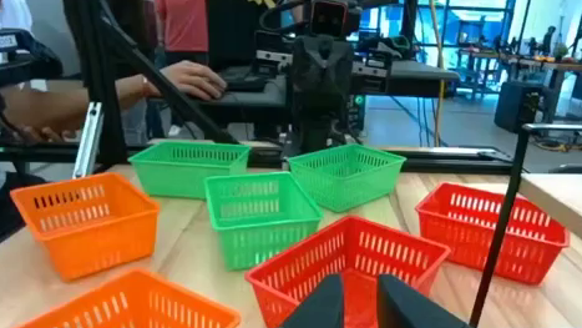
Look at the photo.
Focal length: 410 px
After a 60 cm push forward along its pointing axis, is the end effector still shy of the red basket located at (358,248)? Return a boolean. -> False
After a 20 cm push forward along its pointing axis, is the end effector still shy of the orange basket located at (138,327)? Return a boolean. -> False
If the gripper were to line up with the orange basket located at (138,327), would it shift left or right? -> left
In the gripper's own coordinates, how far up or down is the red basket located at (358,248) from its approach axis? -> 12.0 cm down
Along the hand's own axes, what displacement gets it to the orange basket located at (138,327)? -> 15.9 cm left / 13.5 cm down / 17.2 cm forward
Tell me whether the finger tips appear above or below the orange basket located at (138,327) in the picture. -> Above
